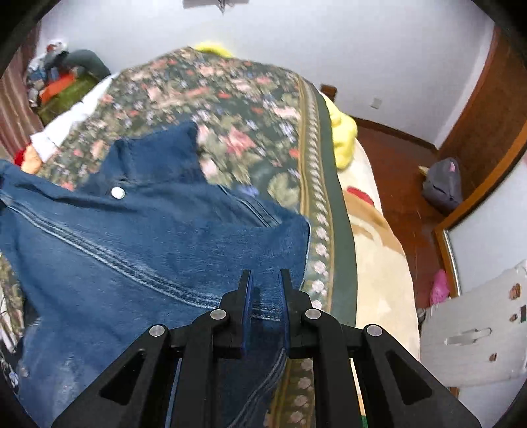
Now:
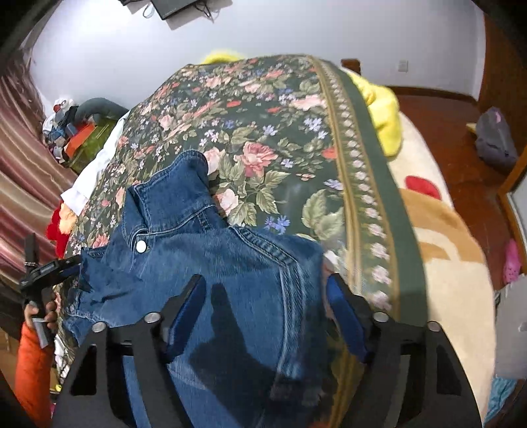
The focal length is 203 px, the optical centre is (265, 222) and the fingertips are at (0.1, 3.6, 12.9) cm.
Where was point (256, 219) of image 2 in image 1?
[231, 185]
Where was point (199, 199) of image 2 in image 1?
[189, 160]
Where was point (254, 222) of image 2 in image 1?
[230, 187]
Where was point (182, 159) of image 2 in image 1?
[182, 125]
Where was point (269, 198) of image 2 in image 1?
[244, 172]
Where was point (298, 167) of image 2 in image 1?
[269, 156]
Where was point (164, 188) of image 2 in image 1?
[156, 146]
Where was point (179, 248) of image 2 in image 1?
[161, 196]
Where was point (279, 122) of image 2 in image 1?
[260, 121]
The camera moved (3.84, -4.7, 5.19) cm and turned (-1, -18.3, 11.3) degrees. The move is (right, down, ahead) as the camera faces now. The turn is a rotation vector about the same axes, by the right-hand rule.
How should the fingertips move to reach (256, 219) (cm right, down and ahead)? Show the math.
Match in image 1: (231, 185)
Lens distortion: small
Without the rotation = (231, 185) rotated by (1, 18.3, -11.3) degrees = (289, 183)
Shift in y = 183 − 219 = -36 px
Pixels from centre = 183 − 222 = -39 px
Depth = (focal length × move down − pixels from centre × move ahead) ÷ shift = (203 × (-4.7) − (-39) × 5.19) ÷ (-36) = (-954.1 − (-202.41)) ÷ (-36) = -751.69 ÷ (-36) = 20.9 cm
Right of the camera = (x − centre x) × depth ÷ focal length = (256 − 265) × 20.9 ÷ 203 = -0.9 cm
Down from the camera = (y − centre y) × depth ÷ focal length = (219 − 222) × 20.9 ÷ 203 = -0.3 cm
From the fingertips = (right, down, depth) − fingertips = (-0.9, -0.3, 20.9) − (0.1, 3.6, 12.9) = (-1.0, -3.9, 8.0) cm
If I closed now, would that point be between the fingertips? no
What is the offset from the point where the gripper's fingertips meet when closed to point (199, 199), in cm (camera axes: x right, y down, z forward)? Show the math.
Match in image 1: (189, 160)
Lens distortion: too large to triangulate
Depth ≈ 20.9 cm
Right of the camera ≈ -7.1 cm
Down from the camera ≈ -2.5 cm
From the fingertips = (right, down, depth) − fingertips = (-7.1, -2.5, 20.9) − (0.1, 3.6, 12.9) = (-7.2, -6.1, 8.0) cm
If I closed now, would that point be between the fingertips? no
